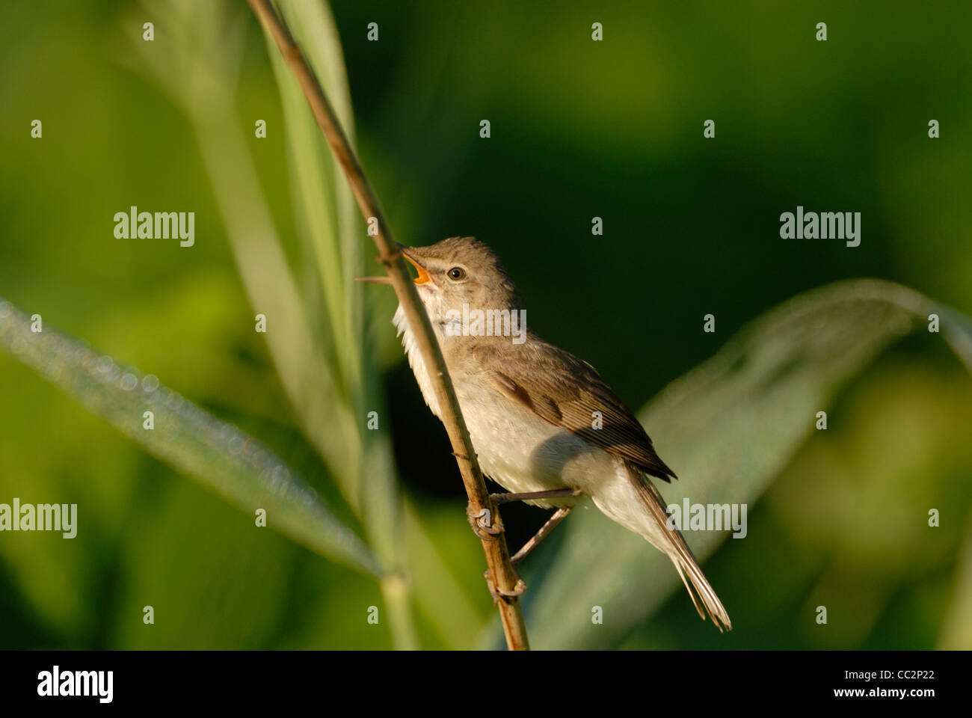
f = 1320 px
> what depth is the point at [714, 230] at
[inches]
11 inches.
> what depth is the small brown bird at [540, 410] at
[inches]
13 inches.
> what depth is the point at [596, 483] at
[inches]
13 inches.
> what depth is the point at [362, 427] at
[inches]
8 inches.
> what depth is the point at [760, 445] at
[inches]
9 inches.
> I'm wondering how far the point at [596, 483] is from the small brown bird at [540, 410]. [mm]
23 millimetres.
